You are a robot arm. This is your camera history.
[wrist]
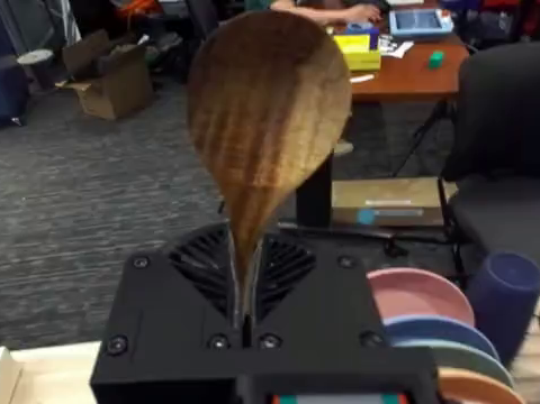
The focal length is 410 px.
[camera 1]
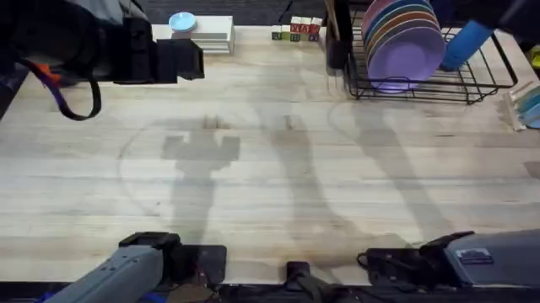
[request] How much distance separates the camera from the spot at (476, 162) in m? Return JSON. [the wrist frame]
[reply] {"answer_m": 1.41}
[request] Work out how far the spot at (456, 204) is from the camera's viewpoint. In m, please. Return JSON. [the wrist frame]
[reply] {"answer_m": 1.50}
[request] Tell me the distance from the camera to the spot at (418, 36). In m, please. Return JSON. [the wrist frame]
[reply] {"answer_m": 1.76}
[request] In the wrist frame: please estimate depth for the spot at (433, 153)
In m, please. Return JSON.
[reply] {"answer_m": 2.68}
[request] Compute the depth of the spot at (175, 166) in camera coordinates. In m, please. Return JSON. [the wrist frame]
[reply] {"answer_m": 2.54}
